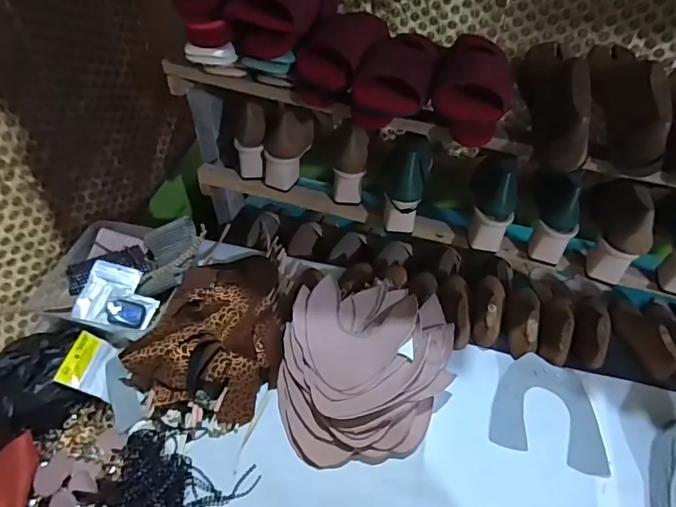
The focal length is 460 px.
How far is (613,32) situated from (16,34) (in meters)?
0.91

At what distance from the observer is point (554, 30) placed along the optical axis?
77.6 centimetres

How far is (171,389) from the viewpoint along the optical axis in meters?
0.62

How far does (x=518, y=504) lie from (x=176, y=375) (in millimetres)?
470

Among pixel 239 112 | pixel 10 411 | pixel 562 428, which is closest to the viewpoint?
pixel 10 411

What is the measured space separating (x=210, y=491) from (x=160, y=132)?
0.74 metres

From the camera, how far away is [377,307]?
27.18 inches

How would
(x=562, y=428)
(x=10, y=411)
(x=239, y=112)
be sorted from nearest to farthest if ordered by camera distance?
(x=10, y=411) < (x=562, y=428) < (x=239, y=112)

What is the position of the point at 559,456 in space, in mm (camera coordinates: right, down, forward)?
(298, 272, 615)

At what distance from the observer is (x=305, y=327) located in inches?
26.38

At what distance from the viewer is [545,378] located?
0.68 m

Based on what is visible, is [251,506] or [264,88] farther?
[264,88]

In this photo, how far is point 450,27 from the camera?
0.82m

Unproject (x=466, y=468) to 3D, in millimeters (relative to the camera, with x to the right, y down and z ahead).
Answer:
(168, 281, 600)

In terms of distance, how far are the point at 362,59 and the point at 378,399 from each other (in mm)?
435

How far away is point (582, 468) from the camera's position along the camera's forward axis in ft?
1.98

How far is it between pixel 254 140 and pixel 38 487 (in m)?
0.56

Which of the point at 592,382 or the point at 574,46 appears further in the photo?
the point at 574,46

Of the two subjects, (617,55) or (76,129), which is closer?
(617,55)

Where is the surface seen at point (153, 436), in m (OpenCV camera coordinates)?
(-0.236, 0.234, 0.586)

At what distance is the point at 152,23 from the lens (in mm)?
863

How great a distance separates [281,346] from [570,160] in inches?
17.95

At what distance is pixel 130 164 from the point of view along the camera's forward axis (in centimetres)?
93.5
